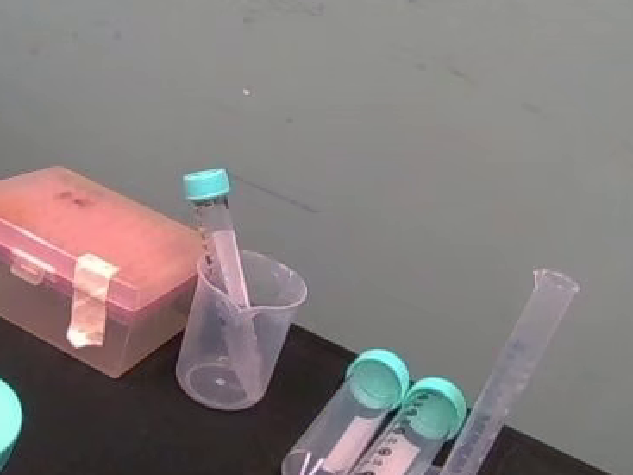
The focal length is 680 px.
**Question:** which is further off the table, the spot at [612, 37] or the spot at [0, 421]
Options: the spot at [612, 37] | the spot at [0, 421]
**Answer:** the spot at [612, 37]

